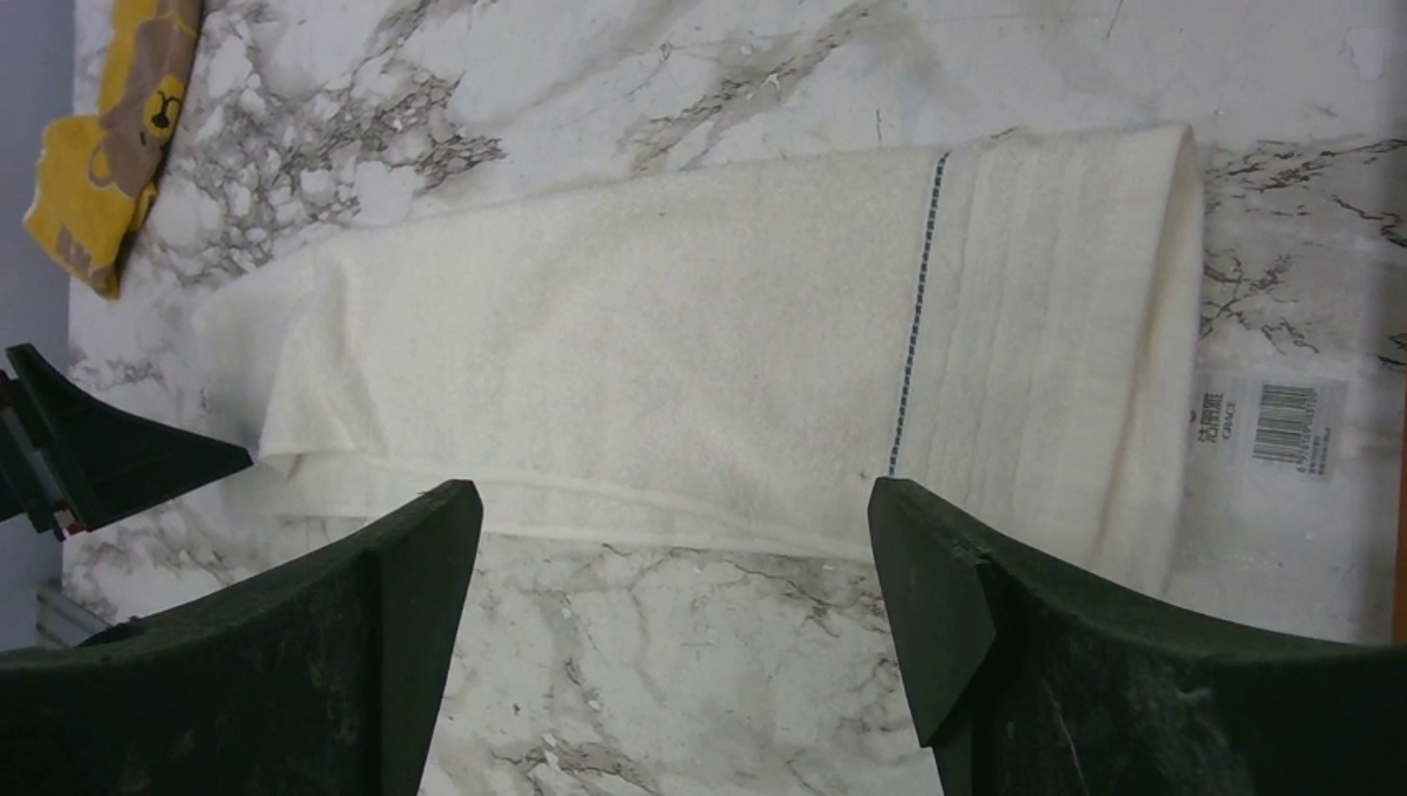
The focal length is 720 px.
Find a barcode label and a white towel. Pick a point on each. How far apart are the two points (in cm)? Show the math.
Barcode label: at (1268, 422), depth ≈ 21.1 cm
White towel: at (676, 349), depth ≈ 31.6 cm
Gap across the image ≈ 18.3 cm
Depth gap = 31.6 - 21.1 = 10.5 cm
Straight-line distance = √(gap across the image² + depth gap²) = √(18.3² + 10.5²) = 21.1 cm
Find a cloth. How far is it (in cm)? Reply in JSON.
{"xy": [105, 150], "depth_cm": 55.5}
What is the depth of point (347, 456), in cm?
44.0
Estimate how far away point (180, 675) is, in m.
0.063
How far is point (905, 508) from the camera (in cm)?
12.7
